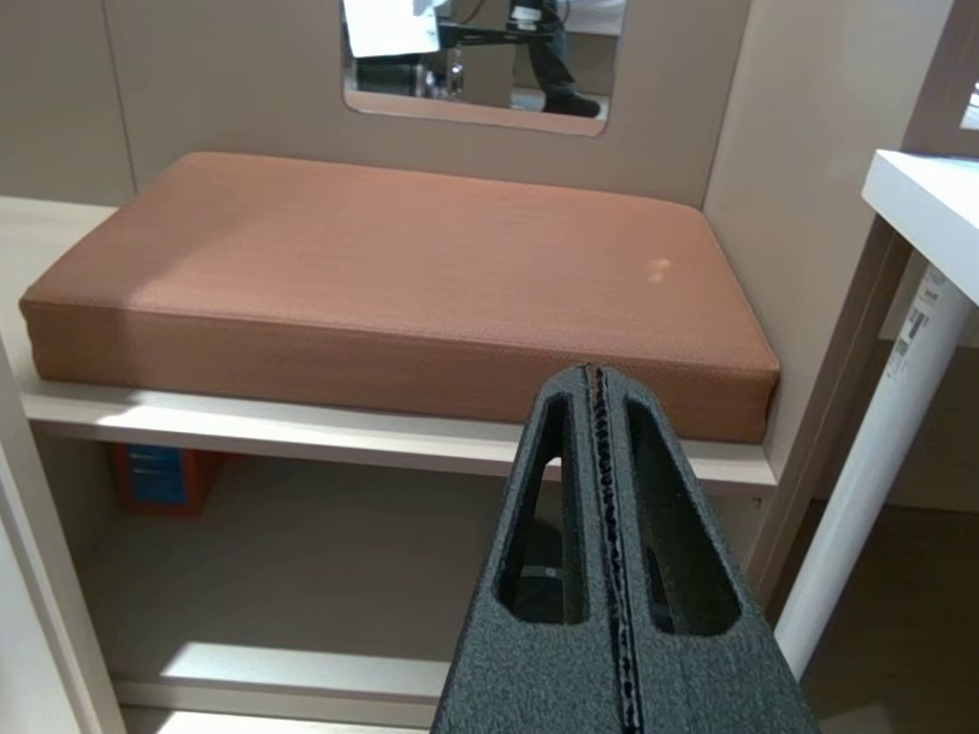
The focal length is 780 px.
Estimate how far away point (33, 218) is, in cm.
99.1
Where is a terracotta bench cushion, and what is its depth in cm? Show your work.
Position in the image: (394, 272)
Endpoints: (60, 259), (759, 324)
Apparent size = √((759 - 60)² + (324 - 259)²) = 702 px
Actual size ≈ 65.6 cm
Depth = focal length · actual size / apparent size = 780 · 65.6 / 702 = 72.9 cm
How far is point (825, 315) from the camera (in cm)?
62.4
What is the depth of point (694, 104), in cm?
97.4
